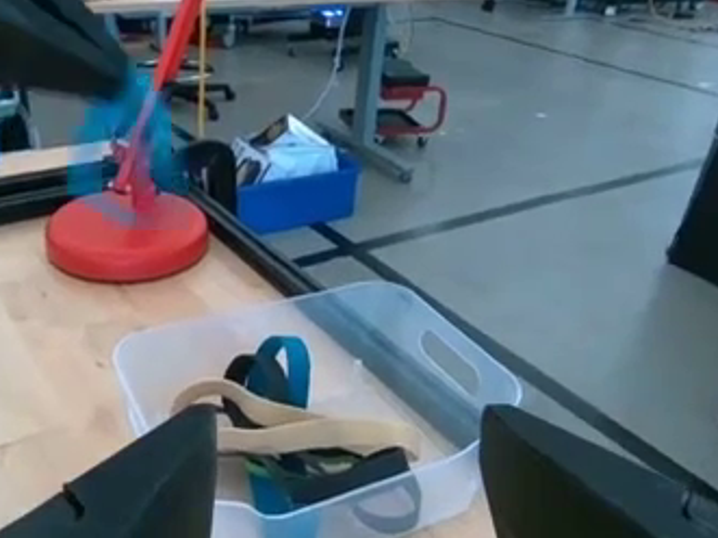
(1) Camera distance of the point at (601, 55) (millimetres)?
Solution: Looks like 5417 millimetres.
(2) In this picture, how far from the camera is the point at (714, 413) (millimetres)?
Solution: 1868 millimetres, roughly.
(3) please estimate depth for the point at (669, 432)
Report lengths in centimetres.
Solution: About 178.6 centimetres.
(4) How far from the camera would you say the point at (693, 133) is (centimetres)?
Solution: Approximately 396.9 centimetres.
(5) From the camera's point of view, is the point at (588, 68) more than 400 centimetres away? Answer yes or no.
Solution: yes
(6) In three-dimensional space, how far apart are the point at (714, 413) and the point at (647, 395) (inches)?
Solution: Estimated: 6.3 inches.
